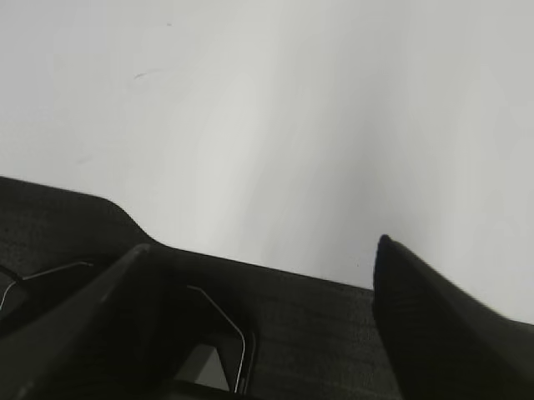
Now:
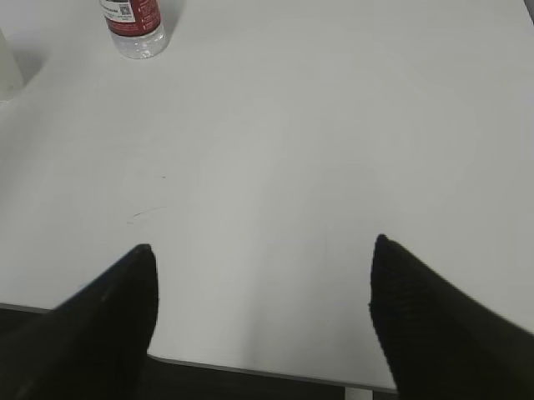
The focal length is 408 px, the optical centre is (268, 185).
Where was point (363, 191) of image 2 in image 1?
[421, 71]
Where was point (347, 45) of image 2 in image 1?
out of view
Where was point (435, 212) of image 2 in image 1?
[506, 106]
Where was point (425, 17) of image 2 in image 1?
out of view
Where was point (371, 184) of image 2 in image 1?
[434, 62]
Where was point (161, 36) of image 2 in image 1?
out of view
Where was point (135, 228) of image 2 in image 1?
[140, 98]
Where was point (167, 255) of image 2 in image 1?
[177, 135]
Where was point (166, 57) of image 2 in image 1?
out of view
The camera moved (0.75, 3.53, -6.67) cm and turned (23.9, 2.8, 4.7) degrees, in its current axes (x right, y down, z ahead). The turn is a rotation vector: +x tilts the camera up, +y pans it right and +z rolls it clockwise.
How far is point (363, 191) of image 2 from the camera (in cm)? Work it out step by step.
Same point in image 1: (421, 71)
Lens distortion: small
With the camera's turn undone = (421, 71) rotated by (-23.9, -2.8, -4.7) degrees = (391, 234)
Shift in y = 234 - 191 = 43 px
Pixels from centre = 234 - 185 = 49 px
Depth = (focal length × move down - pixels from centre × move ahead) / shift = (408 × 3.53 - 49 × (-6.67)) / 43 = (1440.24 - (-326.83)) / 43 = 1767.07 / 43 = 41.1 cm
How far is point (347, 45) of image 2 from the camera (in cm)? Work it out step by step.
Same point in image 1: out of view, so can't triangulate
Depth ≈ 52.9 cm
